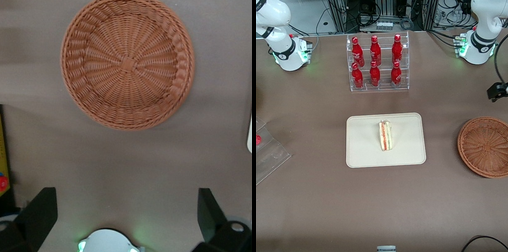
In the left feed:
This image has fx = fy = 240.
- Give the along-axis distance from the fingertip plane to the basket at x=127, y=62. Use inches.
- 16.4 inches
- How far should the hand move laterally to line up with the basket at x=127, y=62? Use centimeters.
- Left by 3.0 centimeters
